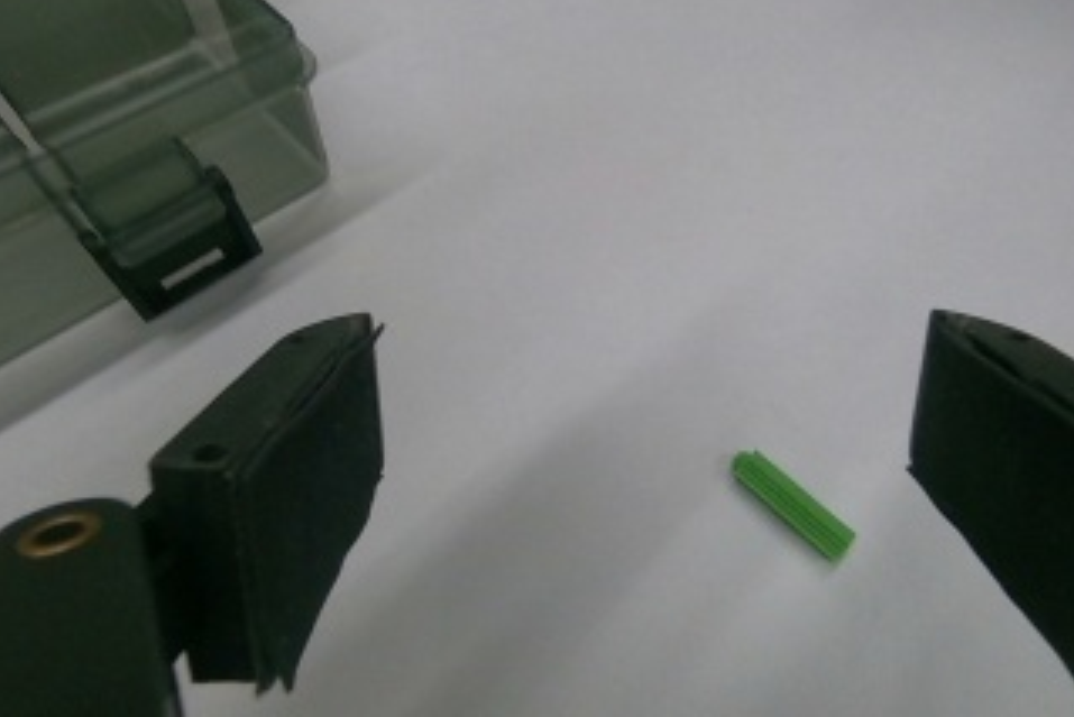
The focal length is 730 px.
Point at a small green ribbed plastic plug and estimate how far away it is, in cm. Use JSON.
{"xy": [762, 476], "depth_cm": 13.9}
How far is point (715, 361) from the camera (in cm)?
15.6
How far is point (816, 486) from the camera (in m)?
0.14
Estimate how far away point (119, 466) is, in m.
0.13
